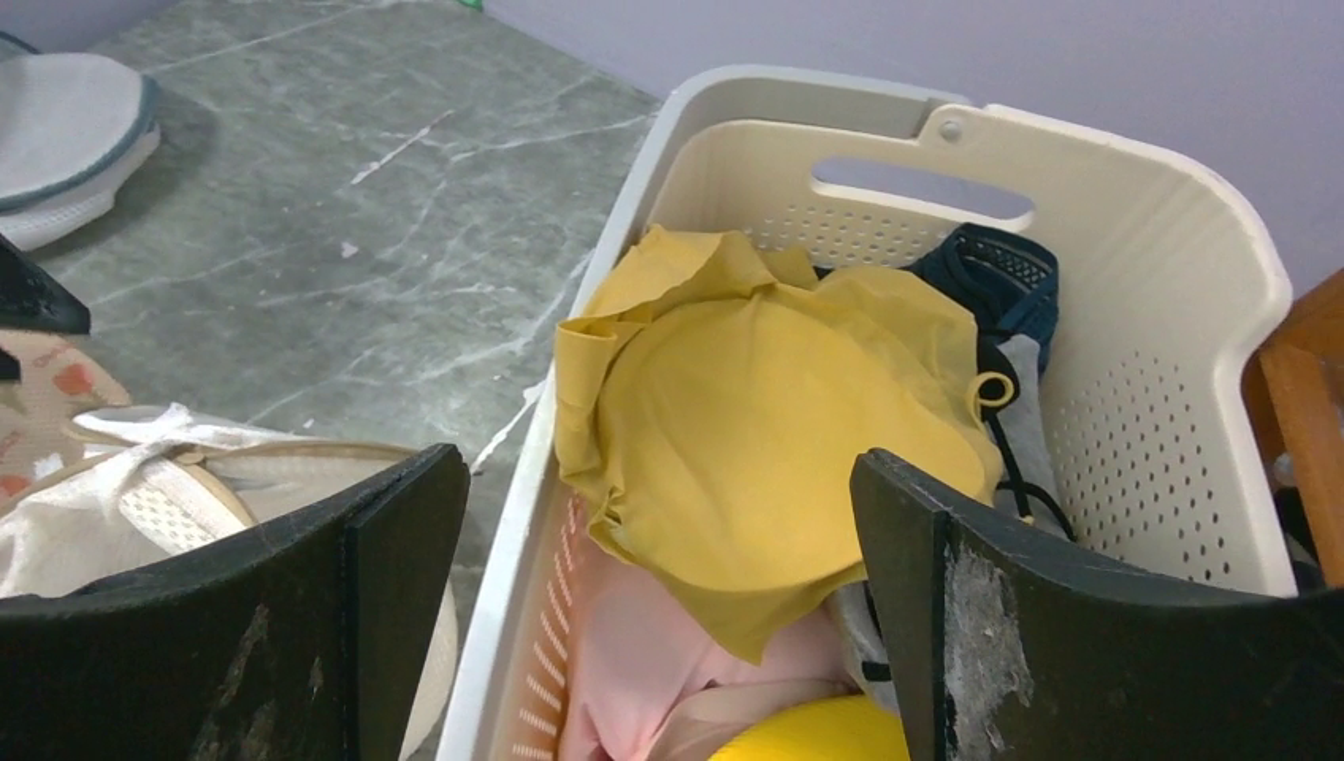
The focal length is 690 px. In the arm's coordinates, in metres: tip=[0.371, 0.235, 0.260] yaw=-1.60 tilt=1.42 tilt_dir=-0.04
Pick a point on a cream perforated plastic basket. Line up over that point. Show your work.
Cream perforated plastic basket: pixel (1110, 159)
Going straight down, the gripper lands at: (647, 548)
Error right in the image ≈ 0.205 m
Error up in the image ≈ 0.185 m
Image right, in the arm's axes = (cos(yaw), sin(yaw)) = (cos(-1.60), sin(-1.60)) = (-0.029, -1.000)
Image up, in the arm's axes = (-sin(yaw), cos(yaw)) = (1.000, -0.029)
Move = error right · image right + error up · image up = 0.205 · (-0.029, -1.000) + 0.185 · (1.000, -0.029) = (0.179, -0.210) m
Target = tip + move = (0.371, 0.235) + (0.179, -0.210) = (0.550, 0.025) m
Distance to move = √(0.179² + (-0.210)²) = 0.276 m
Already lined up (within 0.02 m)? 0.276 ≥ 0.02, so no
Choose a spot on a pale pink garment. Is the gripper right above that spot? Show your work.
Pale pink garment: pixel (650, 666)
Going straight down, the gripper lands at: (647, 548)
Error right in the image ≈ 0.004 m
Error up in the image ≈ -0.022 m
Image right, in the arm's axes = (cos(yaw), sin(yaw)) = (cos(-1.60), sin(-1.60)) = (-0.029, -1.000)
Image up, in the arm's axes = (-sin(yaw), cos(yaw)) = (1.000, -0.029)
Move = error right · image right + error up · image up = 0.004 · (-0.029, -1.000) + (-0.022) · (1.000, -0.029) = (-0.022, -0.003) m
Target = tip + move = (0.371, 0.235) + (-0.022, -0.003) = (0.349, 0.232) m
Distance to move = √((-0.022)² + (-0.003)²) = 0.022 m
Lined up (within 0.02 m)? 0.022 ≥ 0.02, so no
